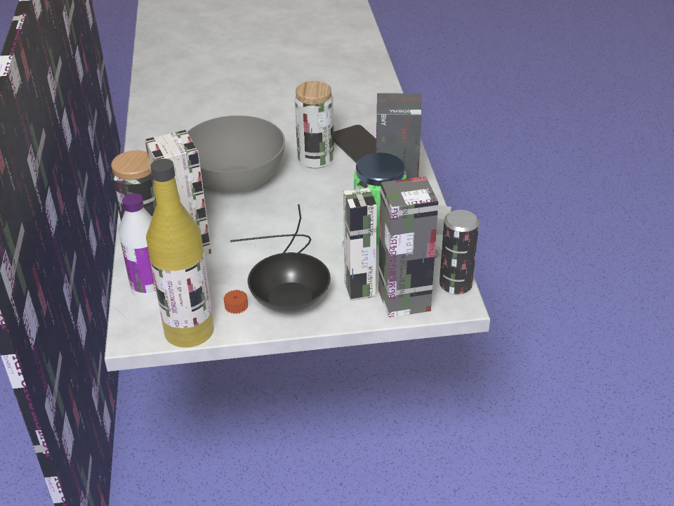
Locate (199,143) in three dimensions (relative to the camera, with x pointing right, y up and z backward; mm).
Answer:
(-260, 205, -1698)

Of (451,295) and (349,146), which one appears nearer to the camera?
(451,295)

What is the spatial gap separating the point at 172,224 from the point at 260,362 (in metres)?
1.040

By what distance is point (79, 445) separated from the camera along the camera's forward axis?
1669 mm

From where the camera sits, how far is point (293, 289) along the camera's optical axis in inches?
56.76

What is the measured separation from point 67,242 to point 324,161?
20.33 inches

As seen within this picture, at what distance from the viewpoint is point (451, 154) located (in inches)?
114.99

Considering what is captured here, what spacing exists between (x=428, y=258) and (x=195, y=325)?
1.172 feet

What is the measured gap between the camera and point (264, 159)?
5.603 feet

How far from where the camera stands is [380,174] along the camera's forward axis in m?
1.455

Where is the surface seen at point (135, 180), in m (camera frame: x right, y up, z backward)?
(-0.330, 0.119, -1.480)

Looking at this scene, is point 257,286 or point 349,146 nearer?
point 257,286

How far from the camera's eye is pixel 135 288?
4.668ft

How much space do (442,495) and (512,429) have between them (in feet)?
0.808

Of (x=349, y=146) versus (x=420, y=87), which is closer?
(x=349, y=146)

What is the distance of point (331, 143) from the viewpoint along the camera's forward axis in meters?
1.691

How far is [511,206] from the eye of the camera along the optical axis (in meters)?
2.700
